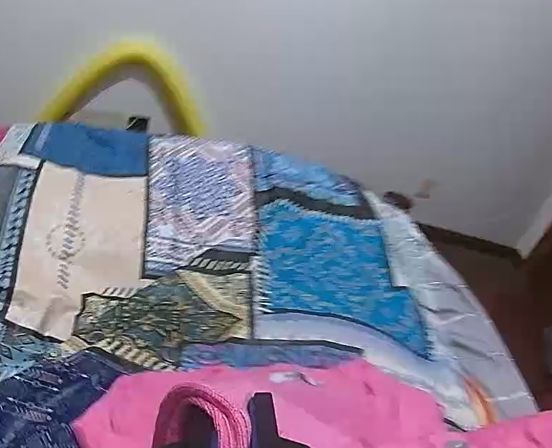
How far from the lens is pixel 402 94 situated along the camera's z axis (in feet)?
5.295

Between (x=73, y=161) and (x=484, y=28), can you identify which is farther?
(x=484, y=28)

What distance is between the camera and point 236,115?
153.0 cm

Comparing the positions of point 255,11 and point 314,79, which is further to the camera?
point 314,79

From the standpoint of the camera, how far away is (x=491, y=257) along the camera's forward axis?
2.228m

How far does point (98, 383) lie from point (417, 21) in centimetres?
155.7

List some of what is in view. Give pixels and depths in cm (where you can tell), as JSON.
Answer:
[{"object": "small pink garment", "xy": [386, 444]}, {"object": "blue patchwork quilt", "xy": [121, 280], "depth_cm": 53.8}]

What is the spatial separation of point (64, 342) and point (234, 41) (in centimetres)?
120.0

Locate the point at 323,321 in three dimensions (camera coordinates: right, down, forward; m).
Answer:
(0.055, 0.111, 0.494)

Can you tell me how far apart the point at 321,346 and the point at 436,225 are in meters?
1.795

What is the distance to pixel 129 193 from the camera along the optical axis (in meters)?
0.634

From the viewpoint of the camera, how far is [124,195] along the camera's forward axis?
24.71 inches

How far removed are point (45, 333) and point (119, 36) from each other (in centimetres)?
111.9

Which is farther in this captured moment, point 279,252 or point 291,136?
point 291,136

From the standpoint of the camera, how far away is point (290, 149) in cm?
166.2

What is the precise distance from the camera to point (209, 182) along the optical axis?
689mm

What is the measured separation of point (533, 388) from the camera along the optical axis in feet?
4.819

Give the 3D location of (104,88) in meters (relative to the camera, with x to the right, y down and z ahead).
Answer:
(-0.553, -0.470, 1.344)
